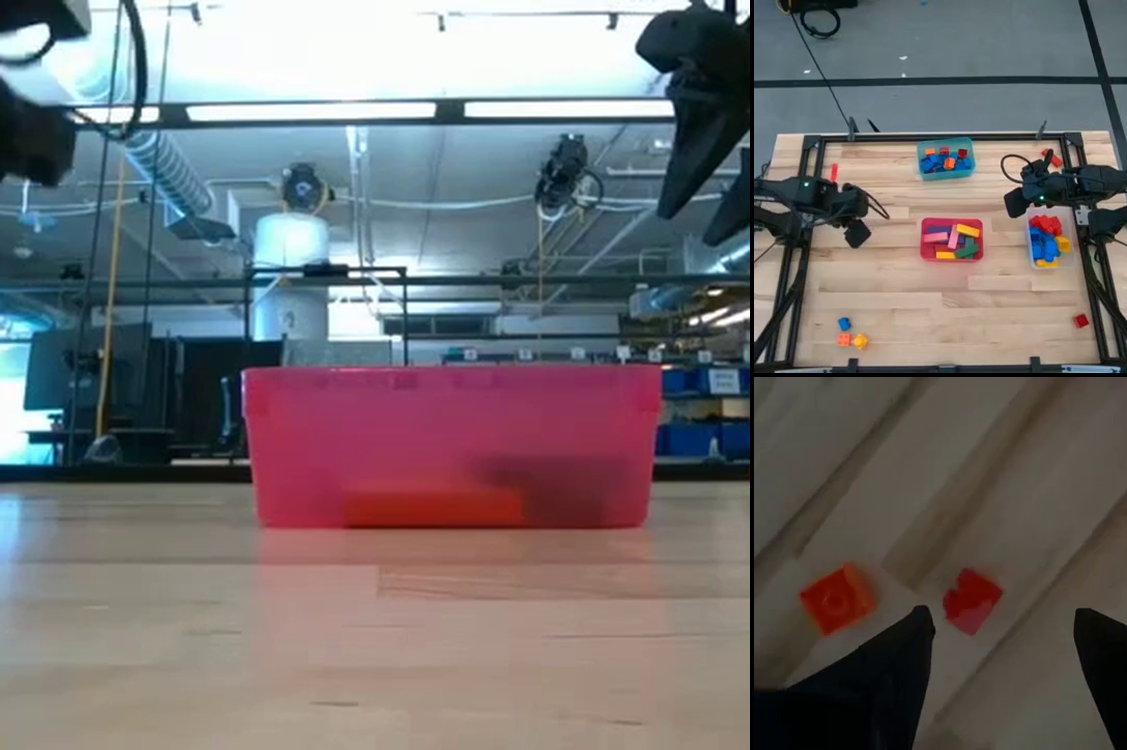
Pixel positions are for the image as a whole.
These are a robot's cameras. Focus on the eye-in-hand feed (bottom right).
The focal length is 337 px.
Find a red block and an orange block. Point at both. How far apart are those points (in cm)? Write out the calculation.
Red block: at (973, 599), depth ≈ 18.9 cm
Orange block: at (838, 597), depth ≈ 19.1 cm
Offset in the image plane ≈ 7.7 cm
Depth offset = 19.1 − 18.9 = 0.2 cm
Total distance = √(offset in the image plane² + depth offset²) = √(7.7² + 0.2²) = 7.7 cm
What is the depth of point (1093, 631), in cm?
9.3
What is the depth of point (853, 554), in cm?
20.9
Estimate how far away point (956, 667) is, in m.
0.223
